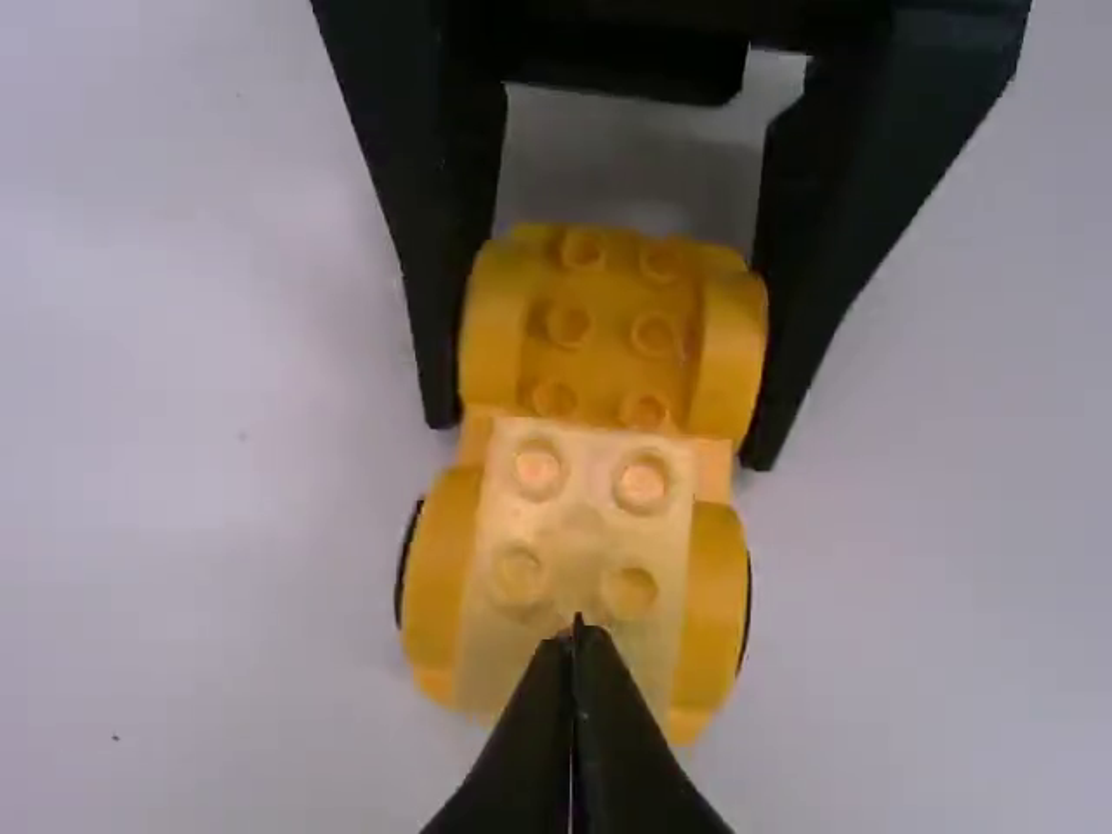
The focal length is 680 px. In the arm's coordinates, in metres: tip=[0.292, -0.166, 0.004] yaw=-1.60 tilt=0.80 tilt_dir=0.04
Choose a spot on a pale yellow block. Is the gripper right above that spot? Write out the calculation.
Pale yellow block: pixel (562, 582)
Spot straight below the gripper: (588, 668)
Gap right in the picture ≈ -0.002 m
Gap up in the picture ≈ 0.012 m
Picture right, in the arm's axes = (cos(yaw), sin(yaw)) = (cos(-1.60), sin(-1.60)) = (-0.029, -1.000)
Picture up, in the arm's axes = (-sin(yaw), cos(yaw)) = (1.000, -0.029)
Move = gap right × picture right + gap up × picture up = -0.002 × (-0.029, -1.000) + 0.012 × (1.000, -0.029) = (0.012, 0.002) m
Goal = tip + move = (0.292, -0.166) + (0.012, 0.002) = (0.304, -0.164) m
Length of the move = √(0.012² + 0.002²) = 0.012 m
Lined up (within 0.02 m)? 0.012 < 0.02, so yes
